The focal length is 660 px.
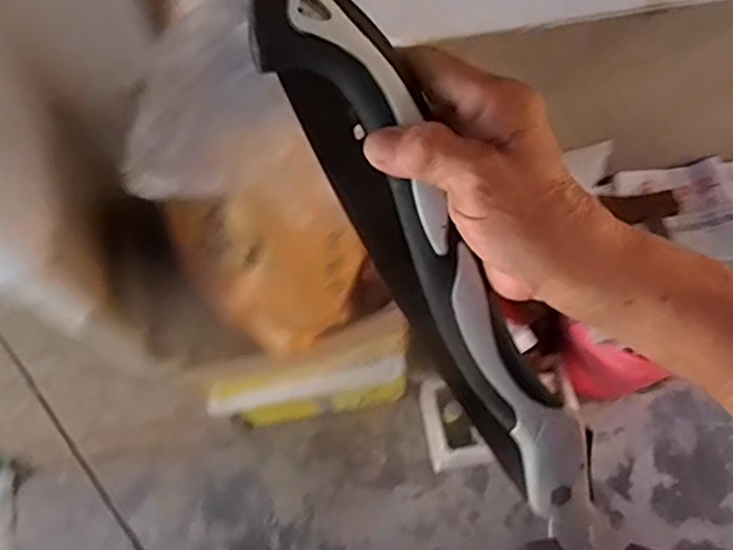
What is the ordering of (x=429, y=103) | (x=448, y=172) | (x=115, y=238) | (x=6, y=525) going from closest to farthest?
(x=448, y=172) < (x=429, y=103) < (x=115, y=238) < (x=6, y=525)

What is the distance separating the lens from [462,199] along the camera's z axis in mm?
284

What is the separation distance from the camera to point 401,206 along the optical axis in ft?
1.04

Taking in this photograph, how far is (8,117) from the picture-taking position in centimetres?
69.4

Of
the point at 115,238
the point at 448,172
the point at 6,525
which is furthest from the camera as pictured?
the point at 6,525

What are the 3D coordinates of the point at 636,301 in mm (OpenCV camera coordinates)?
(124, 12, 291)

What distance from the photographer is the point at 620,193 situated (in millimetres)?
1108

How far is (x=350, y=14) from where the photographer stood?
0.960 ft

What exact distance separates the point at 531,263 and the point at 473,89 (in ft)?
0.27

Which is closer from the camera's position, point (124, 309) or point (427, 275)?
point (427, 275)

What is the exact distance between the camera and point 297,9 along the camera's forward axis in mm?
285

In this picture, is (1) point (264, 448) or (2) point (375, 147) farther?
(1) point (264, 448)

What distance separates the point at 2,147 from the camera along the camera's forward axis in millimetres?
701

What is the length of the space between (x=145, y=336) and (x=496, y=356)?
0.64m

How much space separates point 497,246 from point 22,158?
0.60 metres

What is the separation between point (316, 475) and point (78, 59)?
0.95m

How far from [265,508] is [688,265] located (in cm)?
122.5

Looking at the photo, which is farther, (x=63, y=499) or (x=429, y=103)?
(x=63, y=499)

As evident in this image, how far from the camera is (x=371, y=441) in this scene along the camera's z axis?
1.39m

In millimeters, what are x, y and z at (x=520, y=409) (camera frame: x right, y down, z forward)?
(86, 74, 351)

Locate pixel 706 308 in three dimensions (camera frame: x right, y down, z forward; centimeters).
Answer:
(15.9, 1.6, 29.2)

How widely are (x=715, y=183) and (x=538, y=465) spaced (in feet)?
3.05

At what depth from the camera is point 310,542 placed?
1.35 metres
